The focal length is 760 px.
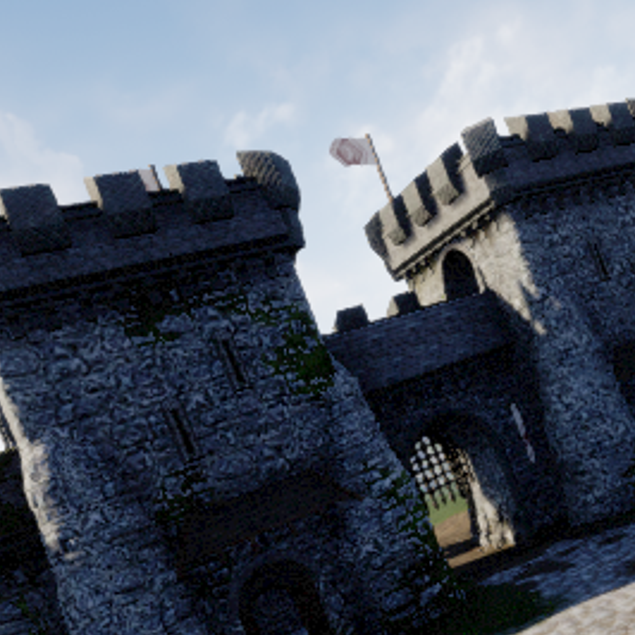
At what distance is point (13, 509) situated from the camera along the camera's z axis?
84.0ft

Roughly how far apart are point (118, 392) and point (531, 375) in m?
17.7

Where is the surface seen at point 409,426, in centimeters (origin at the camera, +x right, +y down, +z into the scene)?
(388, 461, 3174)

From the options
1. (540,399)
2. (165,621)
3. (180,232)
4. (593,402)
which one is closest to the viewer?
(165,621)

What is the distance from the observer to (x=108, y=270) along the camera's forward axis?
25.6 metres

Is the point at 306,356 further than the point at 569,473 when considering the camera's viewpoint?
No

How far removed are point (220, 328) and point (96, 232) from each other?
451 centimetres

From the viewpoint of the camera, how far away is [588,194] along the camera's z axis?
34.4 meters

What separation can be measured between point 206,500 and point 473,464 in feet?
48.8

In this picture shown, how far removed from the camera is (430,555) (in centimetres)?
2614

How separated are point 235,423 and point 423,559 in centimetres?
797

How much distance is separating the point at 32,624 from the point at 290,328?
1251 cm

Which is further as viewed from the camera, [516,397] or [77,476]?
[516,397]

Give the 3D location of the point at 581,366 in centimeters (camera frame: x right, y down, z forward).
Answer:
(1111, 202, 3093)

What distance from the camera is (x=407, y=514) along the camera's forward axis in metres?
26.2

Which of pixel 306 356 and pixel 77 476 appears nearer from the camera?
pixel 77 476

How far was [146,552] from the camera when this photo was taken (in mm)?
23418

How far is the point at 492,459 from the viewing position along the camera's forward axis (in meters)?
33.6

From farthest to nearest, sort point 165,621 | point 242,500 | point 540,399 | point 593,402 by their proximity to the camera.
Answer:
point 540,399 → point 593,402 → point 242,500 → point 165,621

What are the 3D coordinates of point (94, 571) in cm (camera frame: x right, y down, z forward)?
(-622, 736, 2266)

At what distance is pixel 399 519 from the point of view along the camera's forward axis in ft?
85.7

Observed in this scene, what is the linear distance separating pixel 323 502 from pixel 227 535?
3.23m

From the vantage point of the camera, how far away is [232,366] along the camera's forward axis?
2646 cm
